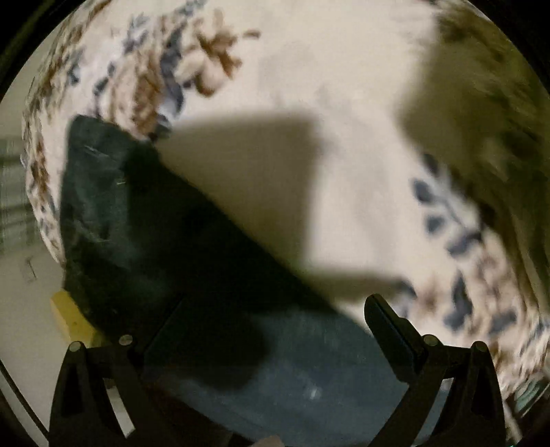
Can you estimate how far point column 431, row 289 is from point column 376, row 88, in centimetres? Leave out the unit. 11.0
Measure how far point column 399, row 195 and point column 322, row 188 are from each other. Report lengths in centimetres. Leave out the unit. 3.8
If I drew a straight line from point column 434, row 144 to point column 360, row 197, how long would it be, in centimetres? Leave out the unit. 5.2
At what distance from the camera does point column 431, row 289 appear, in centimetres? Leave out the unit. 9.3
